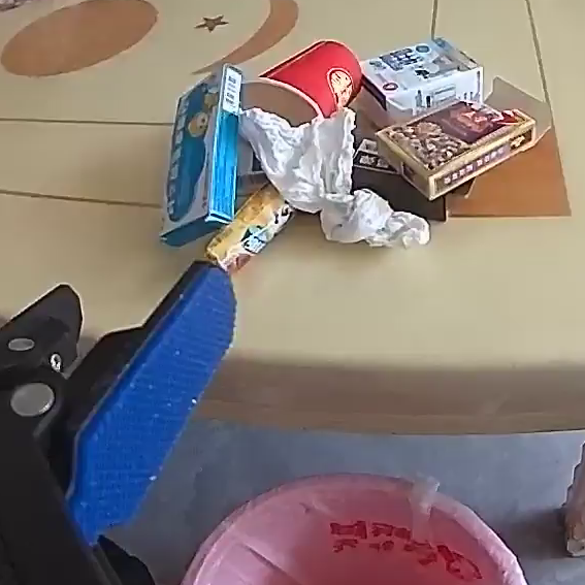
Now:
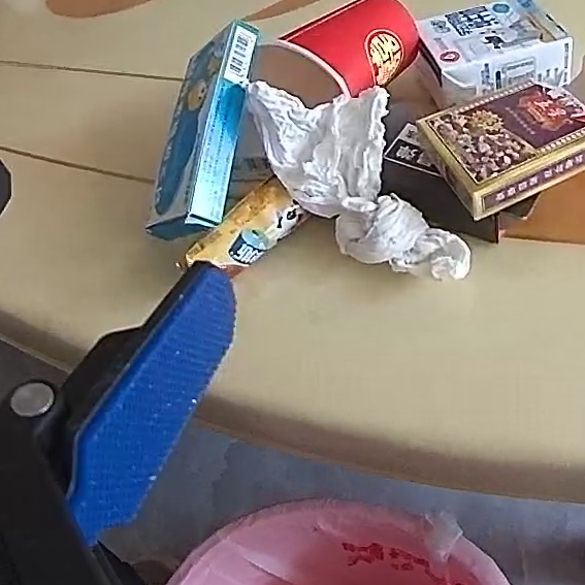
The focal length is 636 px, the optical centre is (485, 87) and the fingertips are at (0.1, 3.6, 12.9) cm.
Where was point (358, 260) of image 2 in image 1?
[340, 242]
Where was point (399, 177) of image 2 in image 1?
[364, 178]
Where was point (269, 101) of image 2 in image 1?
[264, 123]
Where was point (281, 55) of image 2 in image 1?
[264, 89]
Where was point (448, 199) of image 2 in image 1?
[405, 189]
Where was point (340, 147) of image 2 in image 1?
[320, 156]
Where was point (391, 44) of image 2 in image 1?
[345, 79]
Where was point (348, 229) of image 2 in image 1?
[333, 218]
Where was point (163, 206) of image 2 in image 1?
[178, 215]
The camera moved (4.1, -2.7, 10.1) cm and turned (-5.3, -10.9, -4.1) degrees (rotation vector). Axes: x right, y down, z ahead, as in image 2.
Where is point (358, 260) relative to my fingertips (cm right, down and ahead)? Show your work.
Same point in image 1: (340, 242)
Lens distortion: small
With the camera's turn undone = (340, 242) rotated by (5.3, 10.9, 4.1) degrees = (457, 172)
Disparity in x = 457 - 358 = 99 px
Pixels from centre = 457 - 485 = -28 px
Depth = (focal length * move right - pixels from centre * move ahead) / disparity = (636 * 4.1 - (-28) * 10.1) / 99 = (2607.6 - (-282.8)) / 99 = 2890.4 / 99 = 29.2 cm
Right of the camera: about -6.1 cm
Down from the camera: about 8.3 cm
Offset = (right, down, depth) - fingertips = (-6.1, 8.3, 29.2) - (0.1, 3.6, 12.9) = (-6.2, 4.7, 16.3) cm
Between the fingers? no
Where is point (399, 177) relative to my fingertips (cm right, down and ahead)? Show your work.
Same point in image 1: (364, 178)
Lens distortion: small
With the camera's turn undone = (364, 178) rotated by (5.3, 10.9, 4.1) degrees = (483, 113)
Disparity in x = 483 - 399 = 84 px
Pixels from centre = 483 - 485 = -2 px
Depth = (focal length * move right - pixels from centre * move ahead) / disparity = (636 * 4.1 - (-2) * 10.1) / 84 = (2607.6 - (-20.2)) / 84 = 2627.8 / 84 = 31.3 cm
Right of the camera = (x - centre x) * depth / focal length = (399 - 485) * 31.3 / 636 = -4.2 cm
Down from the camera = (y - centre y) * depth / focal length = (177 - 87) * 31.3 / 636 = 4.4 cm
Offset = (right, down, depth) - fingertips = (-4.2, 4.4, 31.3) - (0.1, 3.6, 12.9) = (-4.3, 0.8, 18.4) cm
Between the fingers? no
